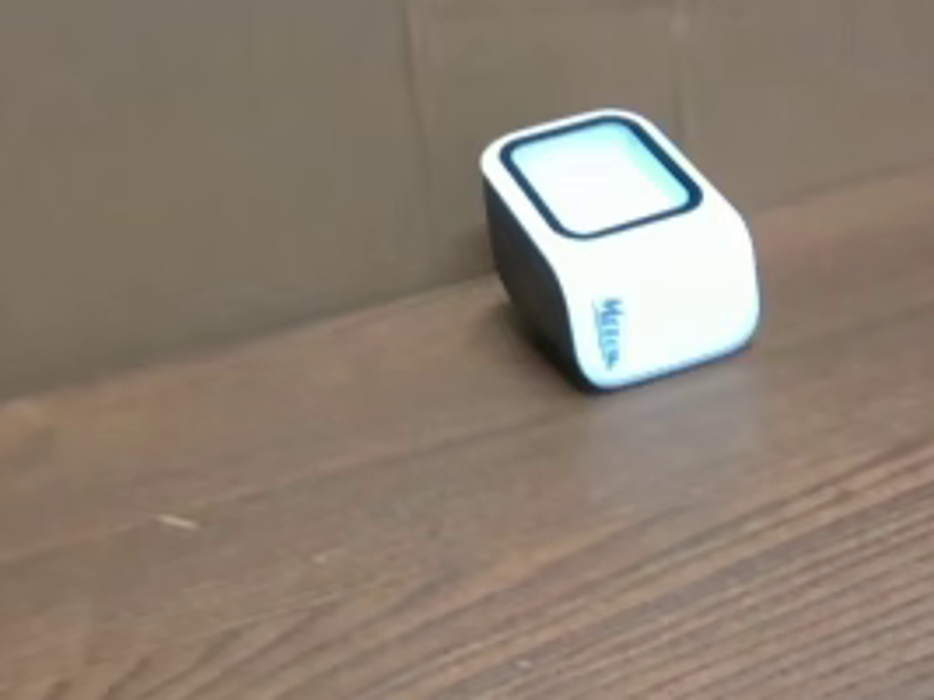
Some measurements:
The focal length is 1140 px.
the white barcode scanner at (617, 236) grasp width (millimeters) = 106
